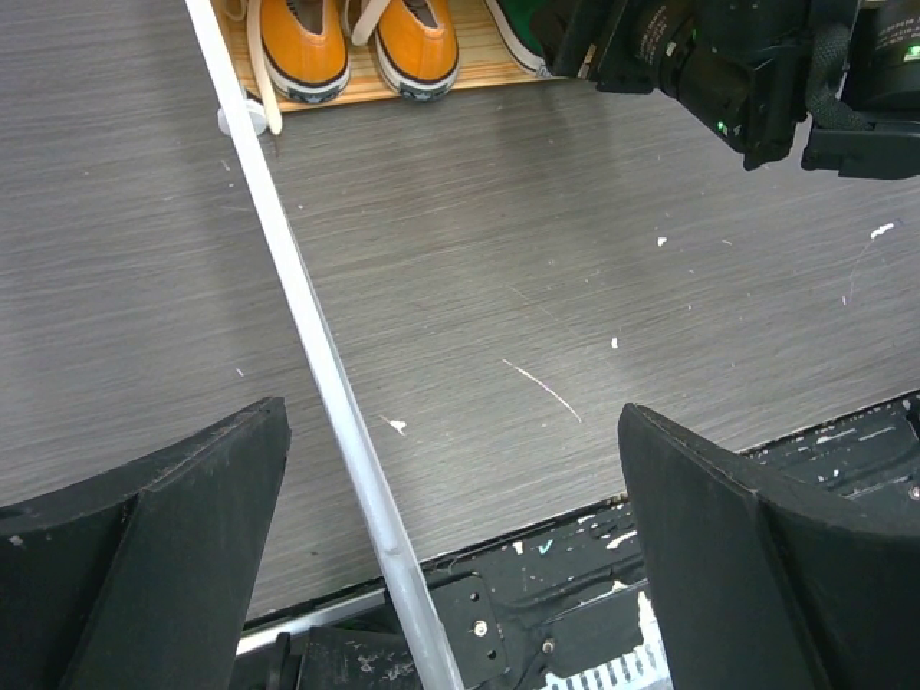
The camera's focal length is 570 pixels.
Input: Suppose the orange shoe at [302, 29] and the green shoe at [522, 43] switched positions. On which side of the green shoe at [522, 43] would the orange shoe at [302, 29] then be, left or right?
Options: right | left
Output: right
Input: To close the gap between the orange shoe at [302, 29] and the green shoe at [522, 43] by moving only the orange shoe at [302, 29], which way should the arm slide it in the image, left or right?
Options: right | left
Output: right
